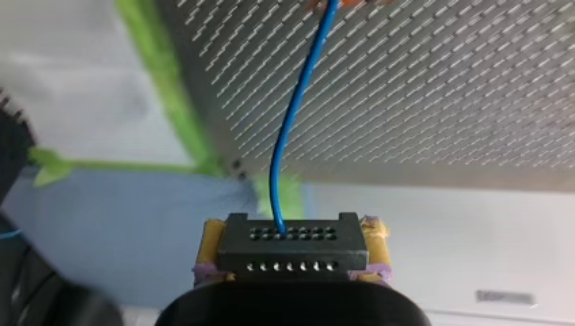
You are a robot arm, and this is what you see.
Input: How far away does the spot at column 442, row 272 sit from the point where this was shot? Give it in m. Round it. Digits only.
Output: 0.80
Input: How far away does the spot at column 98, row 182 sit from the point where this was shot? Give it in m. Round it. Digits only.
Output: 0.70
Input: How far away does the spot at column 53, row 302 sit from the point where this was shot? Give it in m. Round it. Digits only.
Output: 0.93
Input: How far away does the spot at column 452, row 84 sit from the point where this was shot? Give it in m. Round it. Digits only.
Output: 0.43
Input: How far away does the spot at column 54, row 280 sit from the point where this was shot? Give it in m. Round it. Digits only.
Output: 0.93
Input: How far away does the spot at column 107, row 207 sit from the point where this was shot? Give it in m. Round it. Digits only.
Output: 0.77
